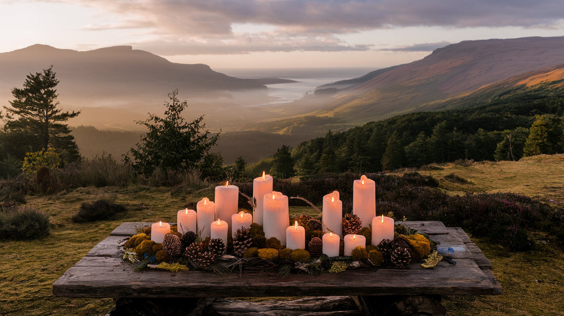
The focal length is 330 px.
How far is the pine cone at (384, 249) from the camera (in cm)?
253.7
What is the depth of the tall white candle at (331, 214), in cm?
268.0
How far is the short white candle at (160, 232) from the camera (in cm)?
274.8
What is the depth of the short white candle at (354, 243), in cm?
251.8
